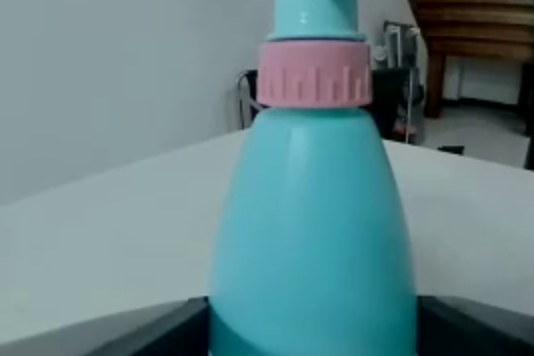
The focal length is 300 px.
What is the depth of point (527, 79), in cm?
337.0
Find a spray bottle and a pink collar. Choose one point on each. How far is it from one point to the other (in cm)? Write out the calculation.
Spray bottle: pixel (311, 293), depth ≈ 6.3 cm
Pink collar: pixel (317, 75), depth ≈ 6.4 cm
Gap across the image ≈ 4.8 cm
Depth gap = 6.4 - 6.3 = 0.1 cm
Total distance = √(gap across the image² + depth gap²) = √(4.8² + 0.1²) = 4.8 cm
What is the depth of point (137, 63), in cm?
93.5
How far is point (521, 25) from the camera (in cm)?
227.9
